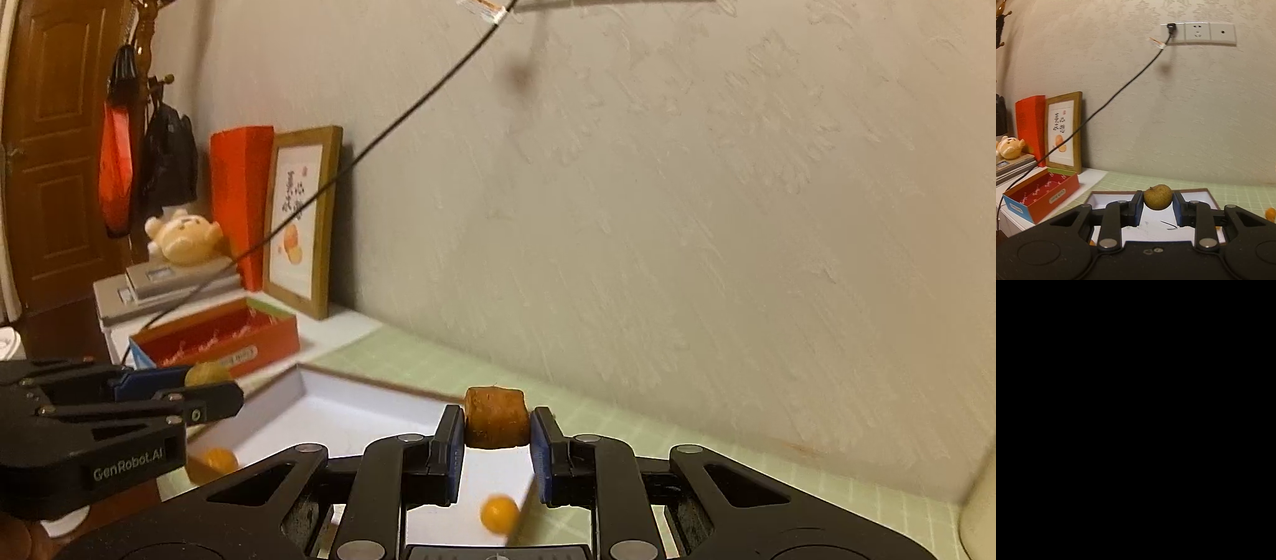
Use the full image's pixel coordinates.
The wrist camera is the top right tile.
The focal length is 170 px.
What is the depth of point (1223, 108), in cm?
52.5
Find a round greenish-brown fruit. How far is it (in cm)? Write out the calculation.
Position in the image: (1157, 196)
Edges: (1158, 184), (1158, 210)
Apparent size = 210 − 184 = 26 px
Actual size ≈ 2.3 cm
Distance from the camera = focal length × actual size / apparent size = 170 × 2.3 / 26 = 15.0 cm
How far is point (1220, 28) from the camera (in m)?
0.43
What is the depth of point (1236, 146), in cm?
54.9
